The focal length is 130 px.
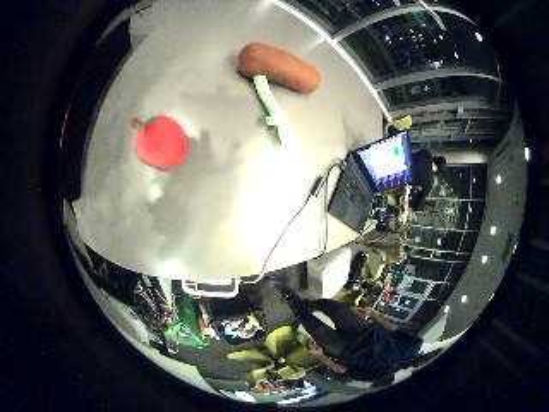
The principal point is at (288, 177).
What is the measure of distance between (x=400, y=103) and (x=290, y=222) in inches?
155.99

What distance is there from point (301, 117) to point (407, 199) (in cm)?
159.6

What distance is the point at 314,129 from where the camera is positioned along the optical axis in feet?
1.228

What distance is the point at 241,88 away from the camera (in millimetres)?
240

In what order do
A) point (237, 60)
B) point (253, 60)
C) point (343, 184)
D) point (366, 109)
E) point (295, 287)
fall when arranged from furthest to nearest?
point (295, 287) → point (366, 109) → point (343, 184) → point (237, 60) → point (253, 60)

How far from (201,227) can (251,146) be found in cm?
18.8

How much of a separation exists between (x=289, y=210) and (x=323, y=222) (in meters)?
0.155

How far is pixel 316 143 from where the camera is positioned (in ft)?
1.243

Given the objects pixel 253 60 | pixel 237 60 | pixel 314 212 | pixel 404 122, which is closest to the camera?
pixel 253 60

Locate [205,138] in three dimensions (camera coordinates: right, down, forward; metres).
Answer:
(-0.158, -0.063, 0.205)

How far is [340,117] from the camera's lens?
1.518 ft

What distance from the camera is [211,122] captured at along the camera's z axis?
0.210 m

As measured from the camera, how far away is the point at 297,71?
0.792ft

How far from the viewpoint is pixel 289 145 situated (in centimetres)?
29.2

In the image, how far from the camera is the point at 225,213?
226 mm

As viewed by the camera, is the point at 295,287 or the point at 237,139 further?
the point at 295,287

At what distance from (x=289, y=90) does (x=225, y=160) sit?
0.826ft

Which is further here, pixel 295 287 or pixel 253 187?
pixel 295 287

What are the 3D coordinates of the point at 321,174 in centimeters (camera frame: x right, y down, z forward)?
(9.5, 0.6, 39.2)

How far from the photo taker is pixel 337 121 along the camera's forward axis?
447 mm

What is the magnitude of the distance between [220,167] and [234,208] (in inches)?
3.34

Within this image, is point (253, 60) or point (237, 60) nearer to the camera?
point (253, 60)

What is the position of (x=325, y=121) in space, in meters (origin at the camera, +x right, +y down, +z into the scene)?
(0.113, -0.171, 0.404)
